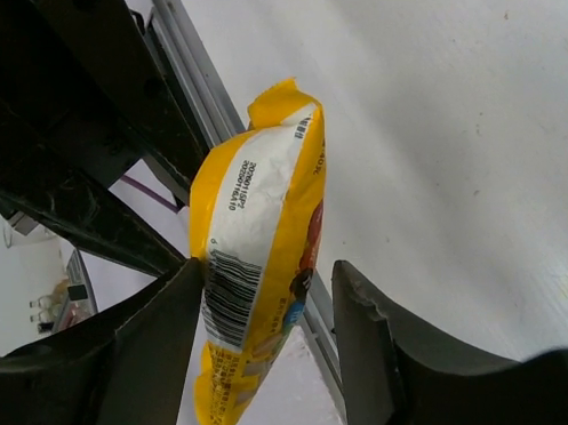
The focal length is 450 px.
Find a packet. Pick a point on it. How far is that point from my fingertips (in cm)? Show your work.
Where the fingertips would meet: pixel (267, 268), depth ~ 14.9 cm
Packet: pixel (256, 200), depth ~ 13.8 cm
Ahead = object depth - fingertip depth = 13.8 - 14.9 = -1.1 cm
Right of the fingertips ~ -0.3 cm
Down from the fingertips ~ -2.2 cm
Straight-line distance = sqrt(ahead**2 + right**2 + down**2) = sqrt((-1.1)**2 + (-0.3)**2 + (-2.2)**2) = 2.5 cm
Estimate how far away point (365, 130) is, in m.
0.295
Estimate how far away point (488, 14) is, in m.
0.229
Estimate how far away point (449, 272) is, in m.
0.253
